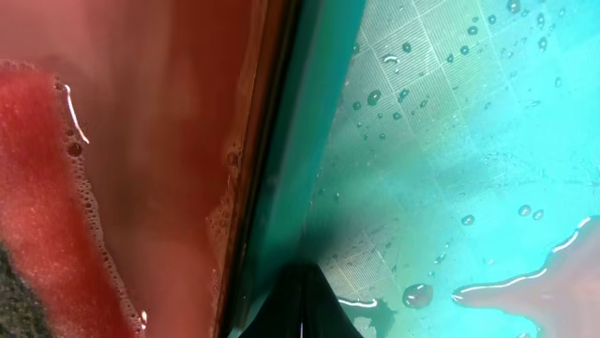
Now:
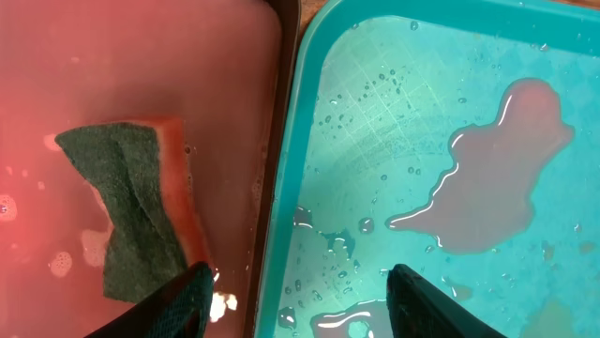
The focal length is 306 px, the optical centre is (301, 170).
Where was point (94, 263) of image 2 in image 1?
out of view
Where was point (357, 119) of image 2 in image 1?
[438, 103]
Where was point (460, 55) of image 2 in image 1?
out of view
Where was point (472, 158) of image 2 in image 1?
out of view
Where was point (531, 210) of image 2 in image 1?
out of view
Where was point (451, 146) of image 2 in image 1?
out of view
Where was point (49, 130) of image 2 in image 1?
out of view
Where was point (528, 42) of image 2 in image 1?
out of view
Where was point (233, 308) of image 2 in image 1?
out of view
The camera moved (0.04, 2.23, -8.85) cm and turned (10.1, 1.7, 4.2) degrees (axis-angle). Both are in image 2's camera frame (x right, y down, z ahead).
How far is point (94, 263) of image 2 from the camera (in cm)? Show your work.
Match in image 1: out of view, so can't triangulate
Estimated depth ≈ 17.9 cm
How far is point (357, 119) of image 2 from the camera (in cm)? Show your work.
Match in image 1: (438, 103)
Lens distortion: small
Without the rotation = (438, 103) rotated by (-10.1, -1.7, -4.2) degrees = (421, 149)
Shift in x = 421 - 357 = 64 px
Pixels from centre = 421 - 301 = 120 px
Depth = (focal length · move right - pixels from centre · move ahead) / shift = (306 · 0.04 - 120 · (-8.85)) / 64 = (12.24 - (-1062)) / 64 = 1074.24 / 64 = 16.8 cm
